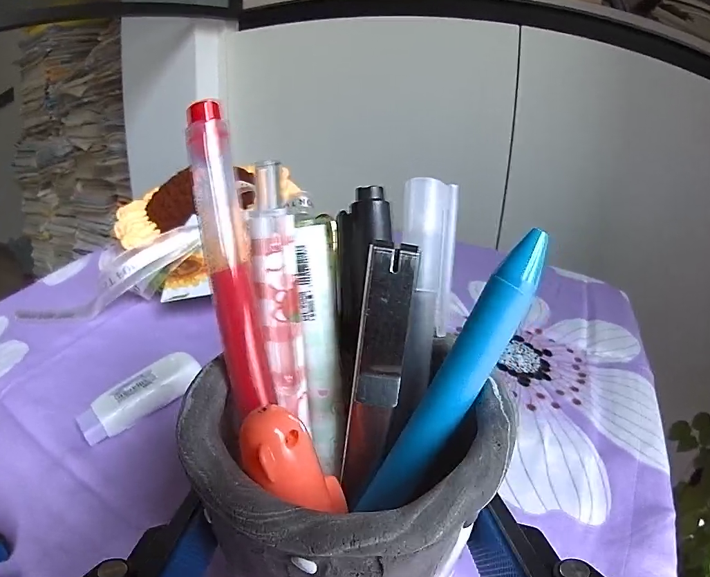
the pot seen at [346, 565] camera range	5.9 centimetres.
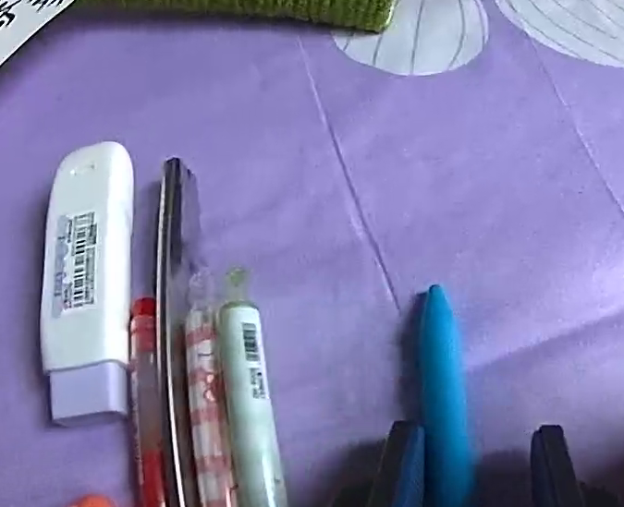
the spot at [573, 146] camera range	16.3 centimetres.
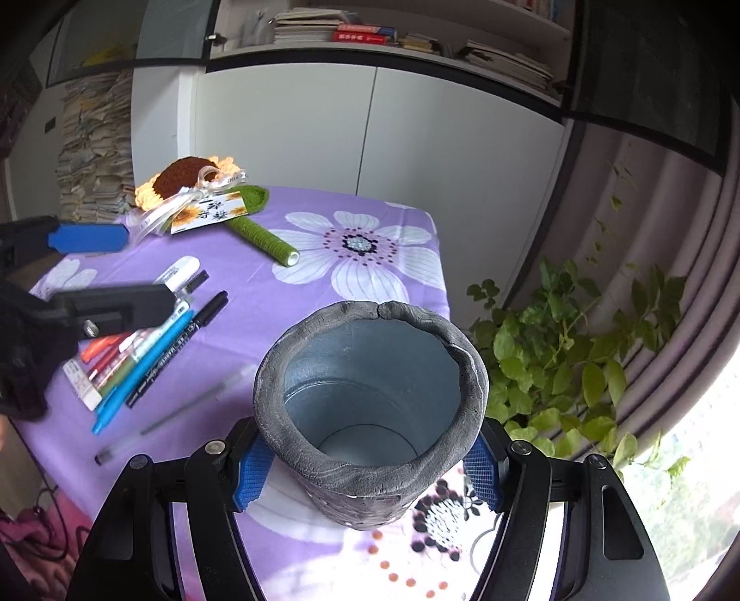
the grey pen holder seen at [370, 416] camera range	13.7 centimetres.
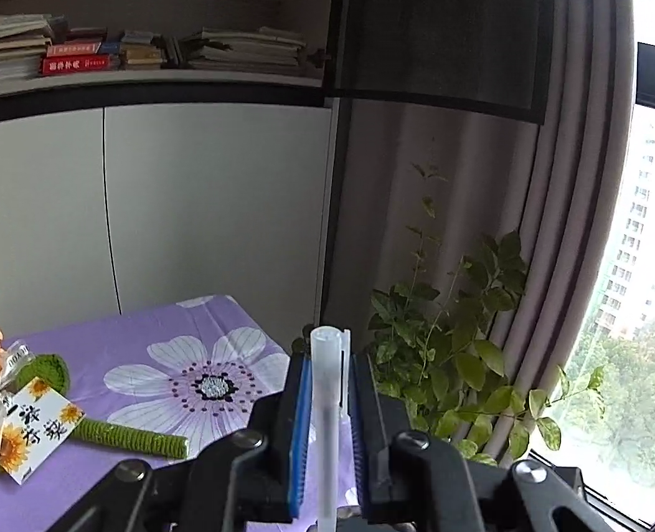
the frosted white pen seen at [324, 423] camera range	12.2 centimetres.
